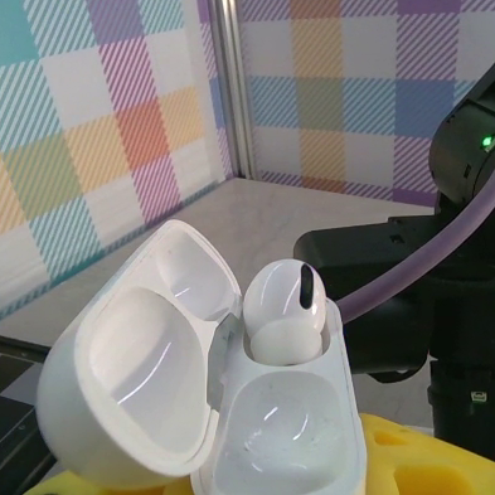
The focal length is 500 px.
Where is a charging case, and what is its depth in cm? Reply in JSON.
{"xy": [155, 397], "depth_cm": 5.8}
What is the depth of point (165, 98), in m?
0.767
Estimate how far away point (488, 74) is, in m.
0.228
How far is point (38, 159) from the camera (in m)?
0.605
